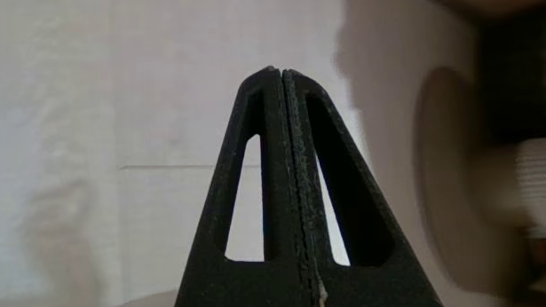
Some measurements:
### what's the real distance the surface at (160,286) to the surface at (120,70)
around 167 millimeters

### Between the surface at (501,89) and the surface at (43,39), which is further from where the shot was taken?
the surface at (501,89)

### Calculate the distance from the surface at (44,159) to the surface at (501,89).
around 958 millimeters

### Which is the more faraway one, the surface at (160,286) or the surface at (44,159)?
the surface at (160,286)

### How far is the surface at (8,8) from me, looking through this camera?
around 361 millimeters

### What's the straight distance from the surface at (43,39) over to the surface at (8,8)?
around 31 millimeters

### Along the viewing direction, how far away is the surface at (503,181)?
around 1027 millimeters

